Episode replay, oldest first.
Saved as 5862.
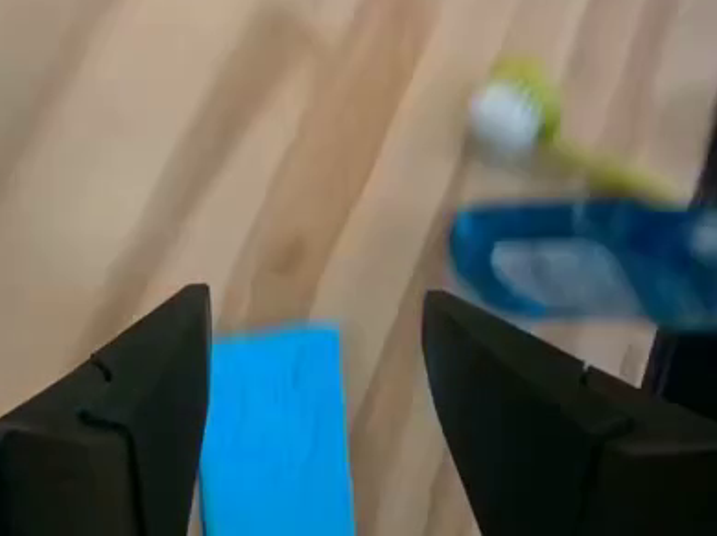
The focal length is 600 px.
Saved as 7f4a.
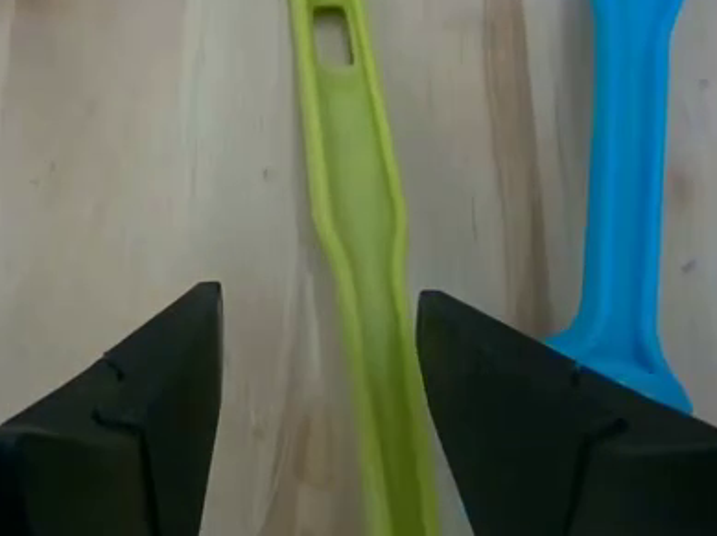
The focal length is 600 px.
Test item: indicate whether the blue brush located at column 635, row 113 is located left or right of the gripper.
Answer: In the photo, the blue brush located at column 635, row 113 is found to the right of the gripper.
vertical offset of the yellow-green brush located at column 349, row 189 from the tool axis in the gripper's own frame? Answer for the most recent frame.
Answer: In the end effector's frame, the yellow-green brush located at column 349, row 189's up/down displacement from the approach line is 13mm up.
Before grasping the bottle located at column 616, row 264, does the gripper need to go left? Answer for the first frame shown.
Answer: no
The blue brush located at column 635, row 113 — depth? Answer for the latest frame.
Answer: The camera depth at the blue brush located at column 635, row 113 is 135mm.
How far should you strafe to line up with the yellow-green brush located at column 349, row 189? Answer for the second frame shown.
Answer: The left-right offset of the yellow-green brush located at column 349, row 189 with respect to the end effector is 8mm to the right.
